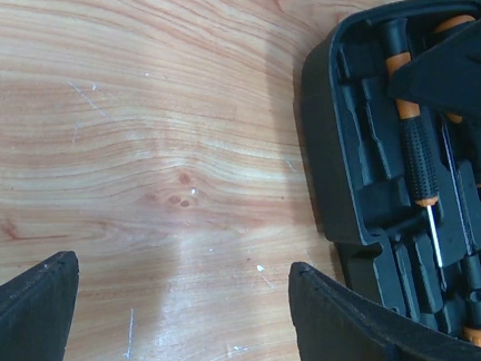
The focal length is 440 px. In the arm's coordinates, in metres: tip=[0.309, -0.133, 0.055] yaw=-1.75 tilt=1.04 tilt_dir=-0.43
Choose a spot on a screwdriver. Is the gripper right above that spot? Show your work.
Screwdriver: pixel (420, 177)
Going straight down, the gripper lands at: (142, 267)
Offset right in the picture ~ 0.140 m
Offset up in the picture ~ 0.050 m
Picture right, in the arm's axes = (cos(yaw), sin(yaw)) = (cos(-1.75), sin(-1.75)) = (-0.178, -0.984)
Picture up, in the arm's axes = (-sin(yaw), cos(yaw)) = (0.984, -0.178)
Move = offset right * picture right + offset up * picture up = 0.140 * (-0.178, -0.984) + 0.050 * (0.984, -0.178) = (0.024, -0.147) m
Goal = tip + move = (0.309, -0.133) + (0.024, -0.147) = (0.333, -0.280) m
Length of the move = sqrt(0.024**2 + (-0.147)**2) = 0.149 m
Lined up (within 0.02 m)? 0.149 >= 0.02, so no
